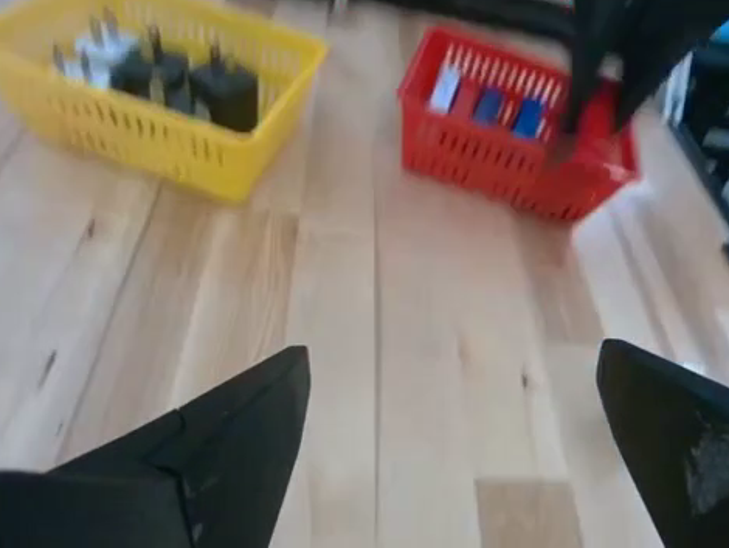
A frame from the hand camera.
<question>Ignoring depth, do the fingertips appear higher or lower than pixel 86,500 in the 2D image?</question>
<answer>higher</answer>
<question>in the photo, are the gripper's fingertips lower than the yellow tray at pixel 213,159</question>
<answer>yes</answer>
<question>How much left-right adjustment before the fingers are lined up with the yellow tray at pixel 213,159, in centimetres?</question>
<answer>left by 11.3</answer>
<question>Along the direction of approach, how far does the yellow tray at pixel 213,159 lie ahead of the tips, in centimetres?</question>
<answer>16.2</answer>
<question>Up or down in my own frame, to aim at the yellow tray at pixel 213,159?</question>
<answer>up</answer>
